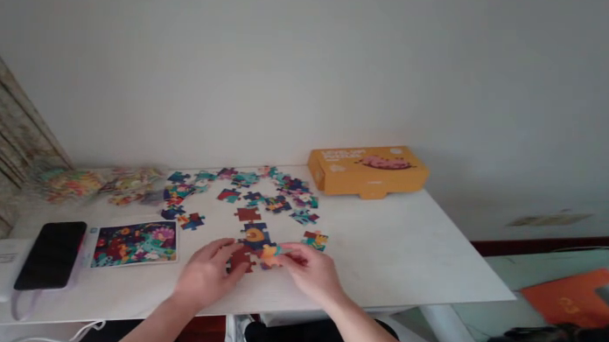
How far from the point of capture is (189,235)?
0.479 meters

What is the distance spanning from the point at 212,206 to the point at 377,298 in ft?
1.246

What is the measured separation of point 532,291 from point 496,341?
0.233 m

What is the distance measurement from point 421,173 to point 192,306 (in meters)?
0.595

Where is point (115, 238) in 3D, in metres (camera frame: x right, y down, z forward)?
(-0.363, 0.164, 0.439)

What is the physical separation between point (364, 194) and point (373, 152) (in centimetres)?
15.2

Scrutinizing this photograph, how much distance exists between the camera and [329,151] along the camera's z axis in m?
0.713

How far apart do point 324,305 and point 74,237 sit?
0.446 m

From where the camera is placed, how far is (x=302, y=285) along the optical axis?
15.06 inches

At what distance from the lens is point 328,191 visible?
63.2cm

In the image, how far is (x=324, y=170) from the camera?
0.643 meters

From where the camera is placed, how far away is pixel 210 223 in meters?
0.516

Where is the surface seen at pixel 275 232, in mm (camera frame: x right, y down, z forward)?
(-54, 159, 524)

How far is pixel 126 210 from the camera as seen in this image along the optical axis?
50.1 cm

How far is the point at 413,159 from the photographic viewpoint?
0.715 m

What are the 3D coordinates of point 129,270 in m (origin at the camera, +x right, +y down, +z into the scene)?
(-0.301, 0.224, 0.386)

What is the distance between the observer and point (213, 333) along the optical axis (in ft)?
2.814
